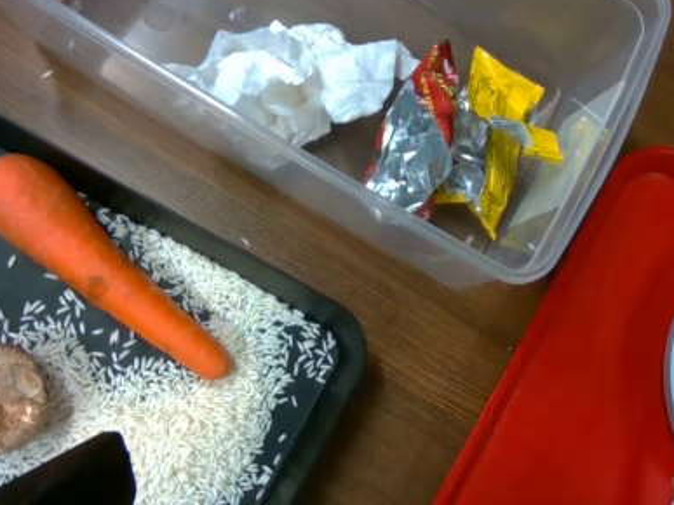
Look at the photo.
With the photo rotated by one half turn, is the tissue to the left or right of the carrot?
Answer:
left
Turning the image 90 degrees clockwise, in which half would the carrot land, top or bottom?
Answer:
top
